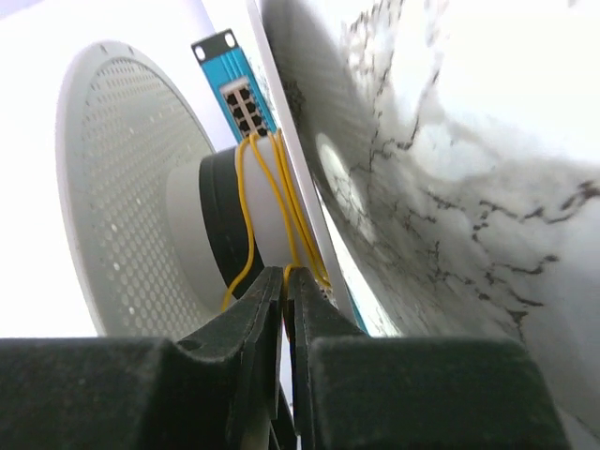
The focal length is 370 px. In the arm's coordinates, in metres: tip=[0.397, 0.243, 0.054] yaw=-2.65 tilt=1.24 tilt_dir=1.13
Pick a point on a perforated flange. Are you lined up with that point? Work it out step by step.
Perforated flange: at (127, 128)
Where the gripper would land, going straight down: (382, 232)
Gap right in the image ≈ -0.083 m
Gap up in the image ≈ 0.002 m
Image right, in the arm's axes = (cos(yaw), sin(yaw)) = (cos(-2.65), sin(-2.65)) = (-0.882, -0.472)
Image up, in the arm's axes = (-sin(yaw), cos(yaw)) = (0.472, -0.882)
Move = gap right * image right + gap up * image up = -0.083 * (-0.882, -0.472) + 0.002 * (0.472, -0.882) = (0.074, 0.037) m
Target = tip + move = (0.397, 0.243) + (0.074, 0.037) = (0.471, 0.280) m
Length of the move = sqrt(0.074^2 + 0.037^2) = 0.083 m
Lined up (within 0.02 m)? 0.083 >= 0.02, so no
